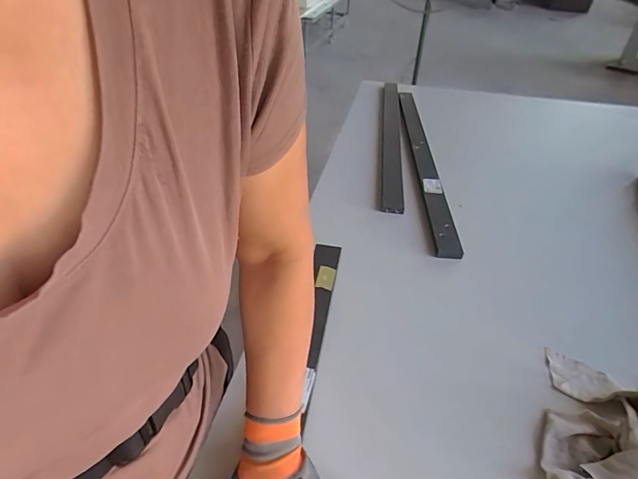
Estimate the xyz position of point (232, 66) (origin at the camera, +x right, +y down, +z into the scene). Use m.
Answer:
(-0.046, -0.092, 0.214)

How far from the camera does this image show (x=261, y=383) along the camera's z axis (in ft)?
1.377

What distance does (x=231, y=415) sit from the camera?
588 mm

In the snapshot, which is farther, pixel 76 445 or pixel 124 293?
pixel 76 445

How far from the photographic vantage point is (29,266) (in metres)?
0.194

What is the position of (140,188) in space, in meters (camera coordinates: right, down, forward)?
(-0.090, -0.026, 0.204)

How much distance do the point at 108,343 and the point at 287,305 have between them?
8.44 inches

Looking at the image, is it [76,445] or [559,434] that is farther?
[559,434]

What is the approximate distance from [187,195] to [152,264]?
1.67 inches

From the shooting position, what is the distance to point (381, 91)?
1.628m

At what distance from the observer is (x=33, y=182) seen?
0.595 ft

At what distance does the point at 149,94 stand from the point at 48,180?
0.060 meters

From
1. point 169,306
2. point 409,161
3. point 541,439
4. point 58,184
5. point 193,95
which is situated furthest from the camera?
point 409,161

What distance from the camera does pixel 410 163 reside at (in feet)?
3.823

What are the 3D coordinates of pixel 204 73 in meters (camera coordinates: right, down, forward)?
(-0.059, -0.086, 0.209)

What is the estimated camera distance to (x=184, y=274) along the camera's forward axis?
240mm

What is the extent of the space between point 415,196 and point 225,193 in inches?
32.99

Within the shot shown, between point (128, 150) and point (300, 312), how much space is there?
0.270 m

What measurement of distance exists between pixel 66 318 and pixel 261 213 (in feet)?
0.598

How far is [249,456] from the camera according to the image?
0.424m

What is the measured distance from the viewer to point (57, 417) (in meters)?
0.217

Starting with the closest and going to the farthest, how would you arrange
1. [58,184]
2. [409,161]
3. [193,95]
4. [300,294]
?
[58,184]
[193,95]
[300,294]
[409,161]

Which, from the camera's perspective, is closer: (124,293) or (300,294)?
(124,293)
